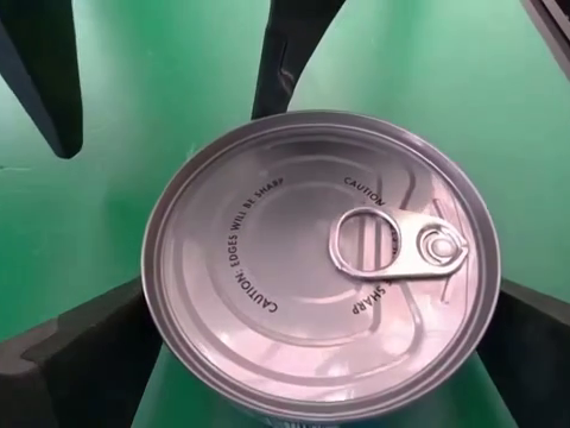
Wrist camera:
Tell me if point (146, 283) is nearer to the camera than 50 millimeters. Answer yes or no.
No.
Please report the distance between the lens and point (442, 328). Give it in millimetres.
67 millimeters.
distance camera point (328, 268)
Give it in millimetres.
74 millimeters.
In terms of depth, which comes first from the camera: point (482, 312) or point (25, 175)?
Point (482, 312).
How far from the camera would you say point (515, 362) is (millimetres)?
84 millimeters.
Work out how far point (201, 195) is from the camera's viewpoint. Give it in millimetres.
84 millimeters.
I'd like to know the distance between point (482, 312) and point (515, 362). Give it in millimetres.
25 millimeters.
